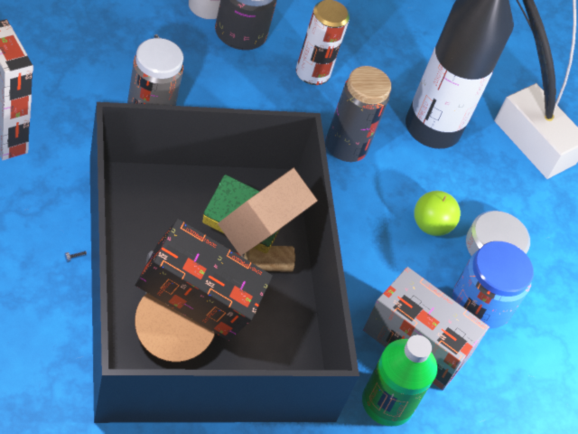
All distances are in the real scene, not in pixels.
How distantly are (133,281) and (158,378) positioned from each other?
228 millimetres

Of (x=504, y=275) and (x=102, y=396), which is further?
(x=504, y=275)

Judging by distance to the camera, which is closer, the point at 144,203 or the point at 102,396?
the point at 102,396

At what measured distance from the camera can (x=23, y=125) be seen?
1.689 m

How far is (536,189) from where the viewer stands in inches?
74.39

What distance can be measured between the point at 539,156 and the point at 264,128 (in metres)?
0.438

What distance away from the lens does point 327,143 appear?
72.57 inches

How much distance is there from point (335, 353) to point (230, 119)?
0.352m

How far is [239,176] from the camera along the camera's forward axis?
70.44 inches

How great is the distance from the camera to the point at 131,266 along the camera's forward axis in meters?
1.668

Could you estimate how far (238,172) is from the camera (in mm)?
1794

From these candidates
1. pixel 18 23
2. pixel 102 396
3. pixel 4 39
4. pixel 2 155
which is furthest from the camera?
pixel 18 23

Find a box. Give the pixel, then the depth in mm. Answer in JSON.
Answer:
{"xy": [13, 94], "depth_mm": 1629}

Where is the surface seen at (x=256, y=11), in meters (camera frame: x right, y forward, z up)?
(-0.048, 1.862, 0.299)

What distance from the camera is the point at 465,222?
1826mm

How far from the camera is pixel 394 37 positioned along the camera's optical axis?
201.5cm

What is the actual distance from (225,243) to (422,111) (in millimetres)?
364

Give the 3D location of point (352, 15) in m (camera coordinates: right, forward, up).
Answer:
(0.101, 2.025, 0.318)
